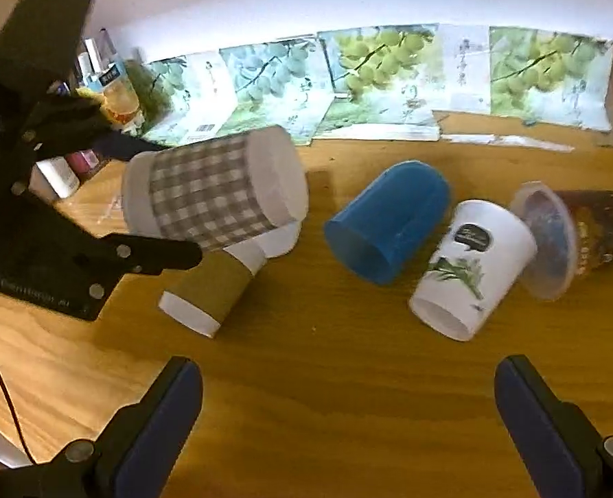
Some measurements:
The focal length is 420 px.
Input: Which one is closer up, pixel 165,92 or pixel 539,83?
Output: Pixel 539,83
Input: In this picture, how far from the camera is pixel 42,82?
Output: 4.3 inches
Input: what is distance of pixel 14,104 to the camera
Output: 4.2 inches
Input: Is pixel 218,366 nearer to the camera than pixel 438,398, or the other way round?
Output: Pixel 438,398
